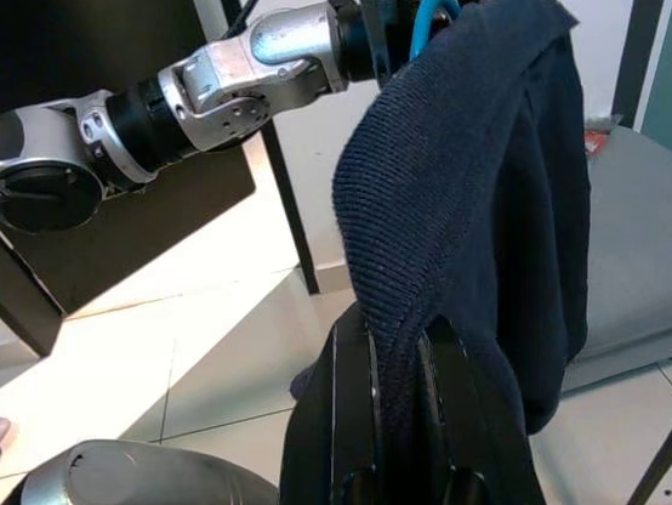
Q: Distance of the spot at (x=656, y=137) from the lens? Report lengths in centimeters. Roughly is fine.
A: 112
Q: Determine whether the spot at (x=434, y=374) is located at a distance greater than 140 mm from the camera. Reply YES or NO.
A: NO
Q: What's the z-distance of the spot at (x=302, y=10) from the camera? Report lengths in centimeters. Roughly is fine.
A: 31
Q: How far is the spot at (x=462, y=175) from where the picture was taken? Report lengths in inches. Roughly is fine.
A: 4
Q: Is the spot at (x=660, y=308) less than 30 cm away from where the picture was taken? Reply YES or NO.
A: NO
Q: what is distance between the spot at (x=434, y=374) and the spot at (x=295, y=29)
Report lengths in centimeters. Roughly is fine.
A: 28
